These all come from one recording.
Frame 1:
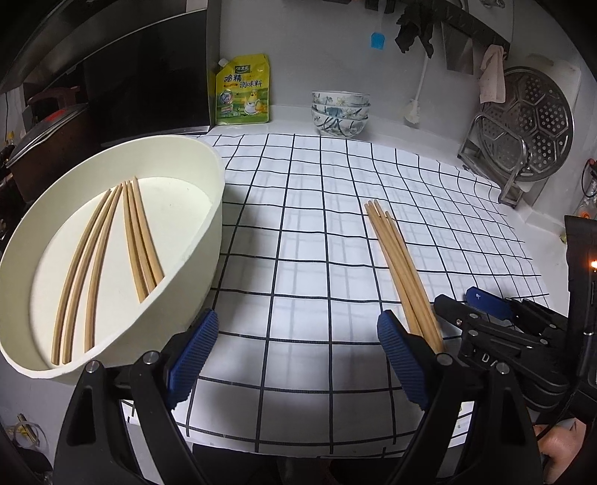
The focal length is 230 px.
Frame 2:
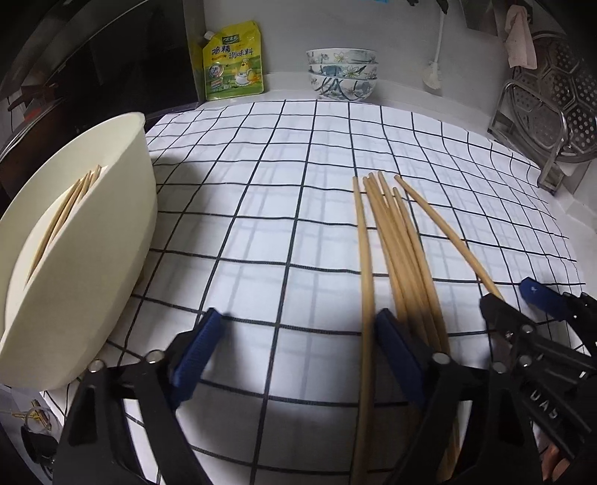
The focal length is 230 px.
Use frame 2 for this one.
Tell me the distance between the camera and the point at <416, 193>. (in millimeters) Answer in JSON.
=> {"estimate_mm": 179}
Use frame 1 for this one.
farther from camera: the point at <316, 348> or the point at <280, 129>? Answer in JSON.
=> {"estimate": "point at <280, 129>"}
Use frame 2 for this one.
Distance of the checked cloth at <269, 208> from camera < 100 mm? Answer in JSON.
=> {"estimate": false}
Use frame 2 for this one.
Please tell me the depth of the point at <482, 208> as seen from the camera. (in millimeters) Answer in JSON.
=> {"estimate_mm": 177}
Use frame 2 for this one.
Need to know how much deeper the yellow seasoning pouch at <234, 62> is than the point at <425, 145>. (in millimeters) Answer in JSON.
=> {"estimate_mm": 86}
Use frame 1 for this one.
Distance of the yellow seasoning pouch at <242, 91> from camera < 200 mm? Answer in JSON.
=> {"estimate": false}
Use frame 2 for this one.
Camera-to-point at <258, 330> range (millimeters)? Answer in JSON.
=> {"estimate_mm": 115}
